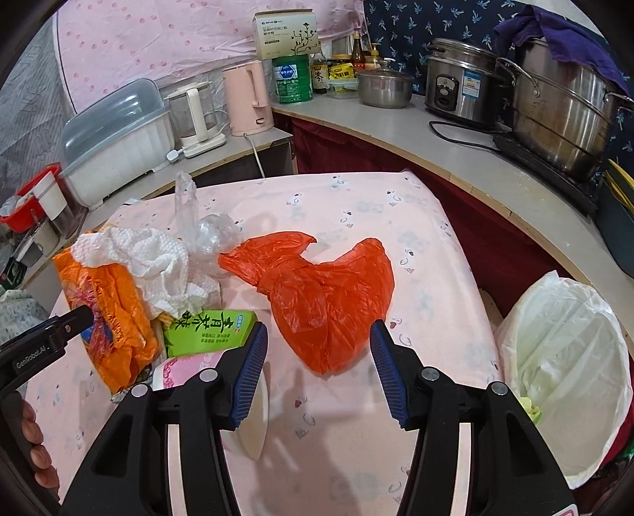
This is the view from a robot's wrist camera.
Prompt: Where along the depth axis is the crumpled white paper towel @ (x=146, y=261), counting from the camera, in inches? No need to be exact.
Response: ~7 in

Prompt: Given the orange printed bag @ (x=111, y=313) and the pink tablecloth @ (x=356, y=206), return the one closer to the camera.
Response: The orange printed bag

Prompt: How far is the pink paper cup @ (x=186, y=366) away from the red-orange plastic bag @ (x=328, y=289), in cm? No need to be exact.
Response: ~12 cm

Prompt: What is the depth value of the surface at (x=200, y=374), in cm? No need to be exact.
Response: ~7 cm

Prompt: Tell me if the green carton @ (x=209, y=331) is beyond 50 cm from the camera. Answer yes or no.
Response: No

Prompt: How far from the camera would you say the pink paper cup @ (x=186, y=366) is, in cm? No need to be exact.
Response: ~15 cm

